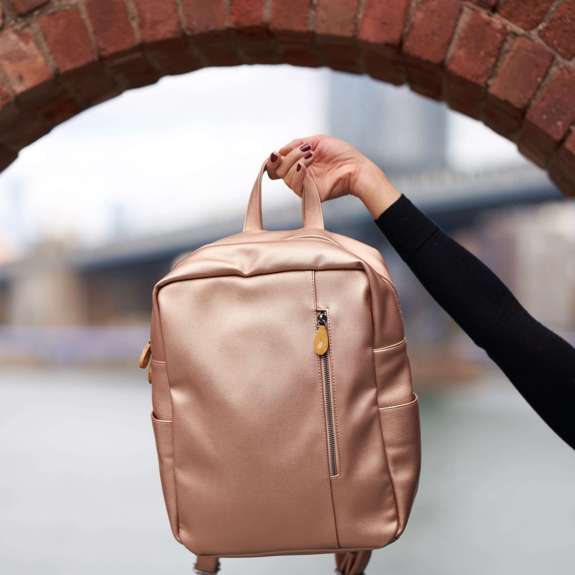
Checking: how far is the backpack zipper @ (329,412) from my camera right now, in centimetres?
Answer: 89.3 centimetres.
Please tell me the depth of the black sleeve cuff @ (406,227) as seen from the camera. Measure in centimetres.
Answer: 93.0 centimetres.
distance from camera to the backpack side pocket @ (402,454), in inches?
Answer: 36.1 inches.
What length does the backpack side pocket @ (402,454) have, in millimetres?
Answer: 133 millimetres.
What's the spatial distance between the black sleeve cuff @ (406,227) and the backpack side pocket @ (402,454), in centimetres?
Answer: 24.2 centimetres.
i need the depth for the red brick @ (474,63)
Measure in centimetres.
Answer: 104.0 centimetres.
